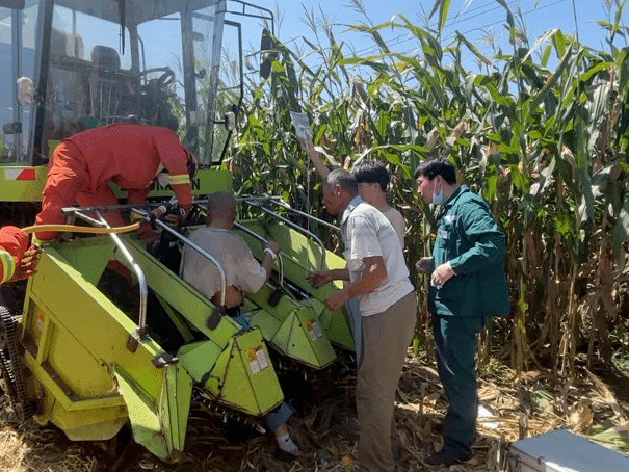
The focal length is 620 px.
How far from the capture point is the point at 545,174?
13.1 ft

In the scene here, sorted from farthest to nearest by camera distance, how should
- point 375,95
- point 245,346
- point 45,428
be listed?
point 375,95 → point 45,428 → point 245,346

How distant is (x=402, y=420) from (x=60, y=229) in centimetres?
235

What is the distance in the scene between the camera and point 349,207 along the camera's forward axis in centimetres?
350

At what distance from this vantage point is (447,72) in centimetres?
454

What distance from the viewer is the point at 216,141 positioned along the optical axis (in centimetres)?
527

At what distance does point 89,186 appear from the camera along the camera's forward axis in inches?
151

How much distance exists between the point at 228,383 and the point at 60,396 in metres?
0.98

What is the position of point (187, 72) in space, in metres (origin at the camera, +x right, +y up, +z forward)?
(-1.02, 1.31, 4.87)

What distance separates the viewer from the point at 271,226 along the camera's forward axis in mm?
4800

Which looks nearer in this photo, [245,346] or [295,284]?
[245,346]

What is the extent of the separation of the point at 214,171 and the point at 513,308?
253cm

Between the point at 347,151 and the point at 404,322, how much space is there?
2.28 metres

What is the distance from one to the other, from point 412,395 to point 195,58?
3.05m

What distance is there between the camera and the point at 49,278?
10.9 ft

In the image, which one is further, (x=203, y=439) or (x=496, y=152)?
(x=496, y=152)

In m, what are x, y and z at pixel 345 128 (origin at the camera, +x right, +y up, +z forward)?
(0.26, 0.94, 5.48)

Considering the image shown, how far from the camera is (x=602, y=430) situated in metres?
3.87

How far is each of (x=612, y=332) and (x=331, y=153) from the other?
2.67 meters

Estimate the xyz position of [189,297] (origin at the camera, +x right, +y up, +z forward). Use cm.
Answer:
(-68, -34, 331)

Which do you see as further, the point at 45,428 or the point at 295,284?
the point at 295,284

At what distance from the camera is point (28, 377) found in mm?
3542

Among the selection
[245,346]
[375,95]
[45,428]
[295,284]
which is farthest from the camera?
[375,95]
